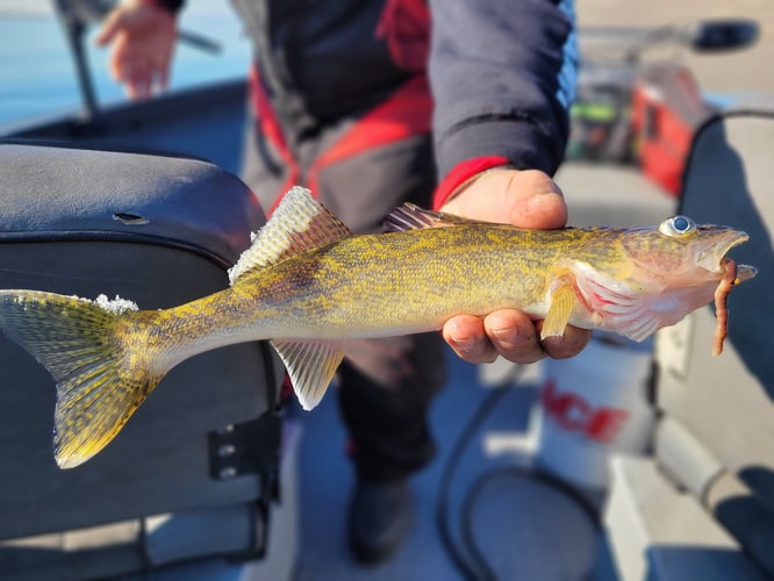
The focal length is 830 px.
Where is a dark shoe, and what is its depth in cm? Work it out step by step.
Pixel: (378, 519)
Edges: (365, 564), (389, 482)
Size in pixels = √((389 - 365)² + (564 - 482)²) = 85 px
Actual size ≈ 17.0 cm
Distance = focal length · actual size / size in pixels = 830 · 17.0 / 85 = 166.0 cm
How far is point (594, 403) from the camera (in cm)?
169.3
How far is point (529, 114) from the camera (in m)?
1.176
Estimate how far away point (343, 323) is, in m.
1.016
